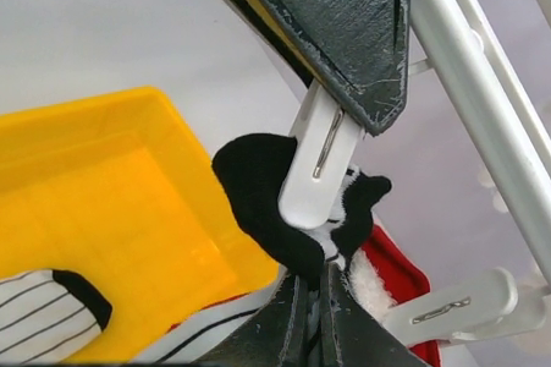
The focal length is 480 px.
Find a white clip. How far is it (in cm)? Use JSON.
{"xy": [480, 300], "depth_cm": 14.6}
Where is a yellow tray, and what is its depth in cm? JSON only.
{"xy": [100, 189], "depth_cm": 47.1}
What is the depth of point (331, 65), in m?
0.113
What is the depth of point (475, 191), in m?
0.666
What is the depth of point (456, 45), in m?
0.119
